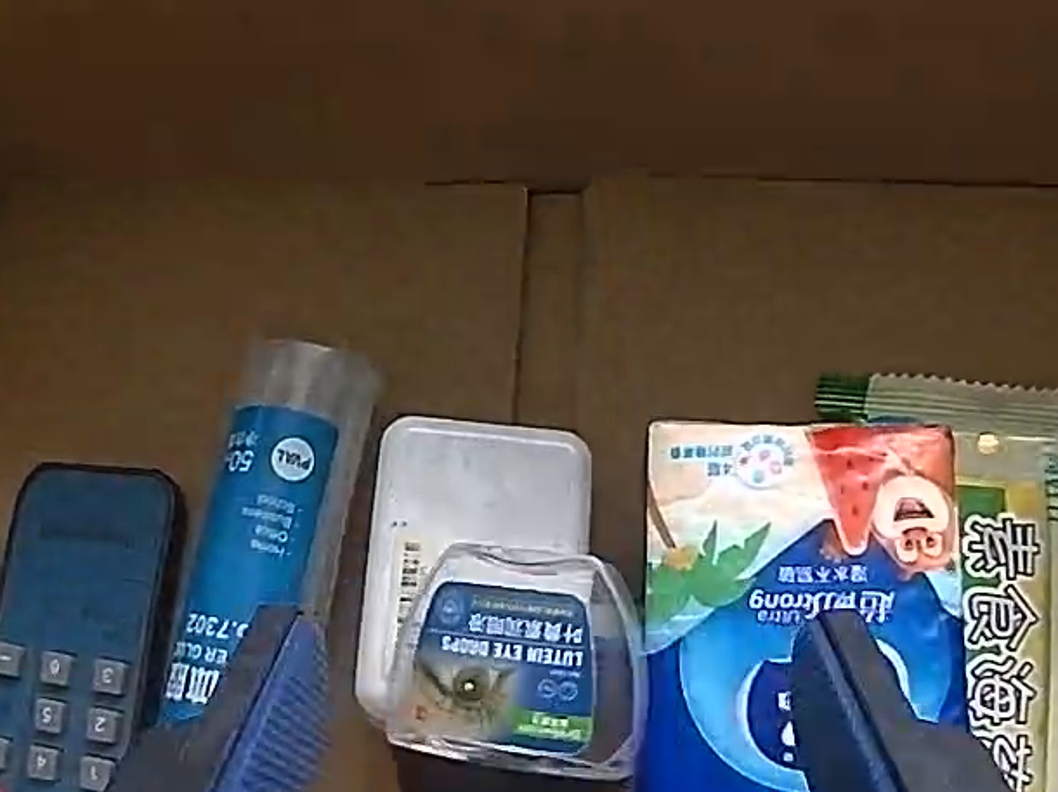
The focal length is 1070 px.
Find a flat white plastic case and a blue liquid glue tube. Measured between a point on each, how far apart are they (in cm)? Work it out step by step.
Flat white plastic case: at (479, 506), depth ≈ 18.1 cm
Blue liquid glue tube: at (262, 524), depth ≈ 18.6 cm
Gap in the image plane ≈ 4.0 cm
Depth gap = 18.6 − 18.1 = 0.5 cm
Distance = √(gap in the image plane² + depth gap²) = √(4.0² + 0.5²) = 4.0 cm
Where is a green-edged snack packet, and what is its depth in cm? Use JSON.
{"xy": [1029, 548], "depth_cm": 18.2}
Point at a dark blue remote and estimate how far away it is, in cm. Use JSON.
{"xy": [70, 655], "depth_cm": 19.1}
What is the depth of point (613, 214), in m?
0.234
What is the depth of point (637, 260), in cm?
22.9
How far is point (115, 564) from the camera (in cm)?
20.0
